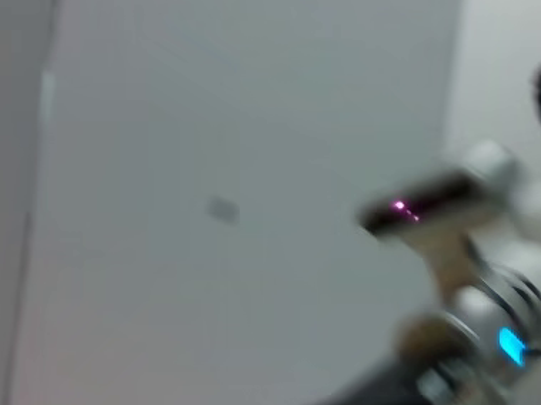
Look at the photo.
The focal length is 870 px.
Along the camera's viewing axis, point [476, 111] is 237.3 cm out.
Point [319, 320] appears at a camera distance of 82.6 cm.
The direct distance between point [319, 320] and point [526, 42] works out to 173.9 cm.
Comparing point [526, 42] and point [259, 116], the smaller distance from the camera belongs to point [259, 116].
